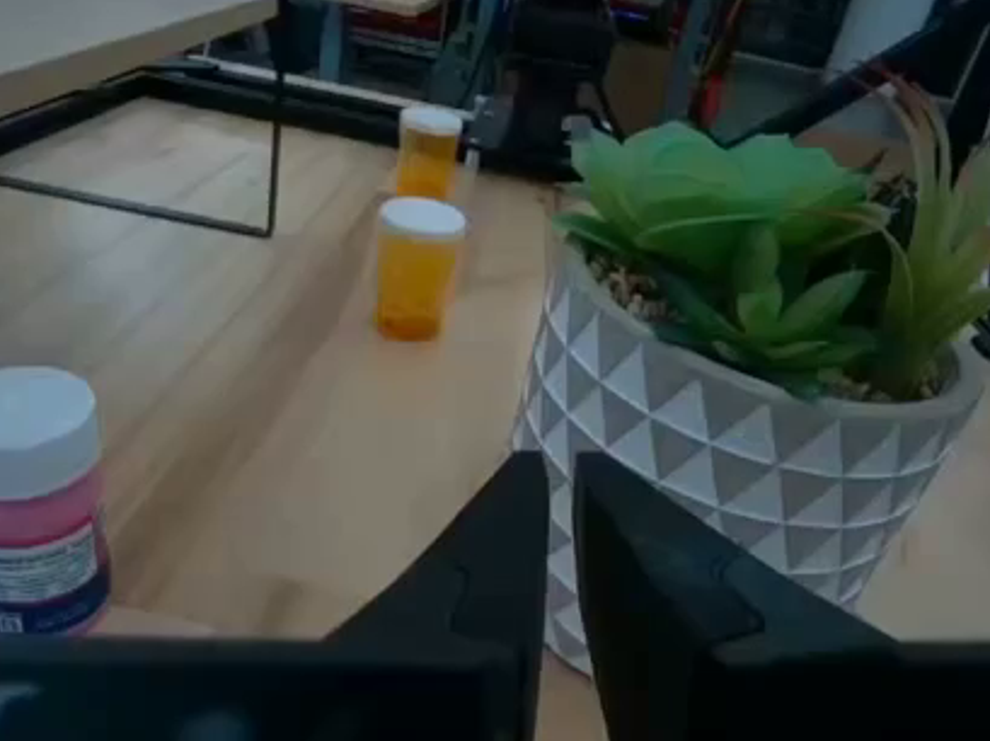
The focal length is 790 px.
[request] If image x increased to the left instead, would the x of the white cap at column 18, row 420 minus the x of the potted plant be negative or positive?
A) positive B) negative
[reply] A)
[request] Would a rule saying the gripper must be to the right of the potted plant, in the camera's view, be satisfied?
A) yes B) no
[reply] B)
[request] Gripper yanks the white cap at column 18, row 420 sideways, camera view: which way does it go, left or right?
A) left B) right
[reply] B)
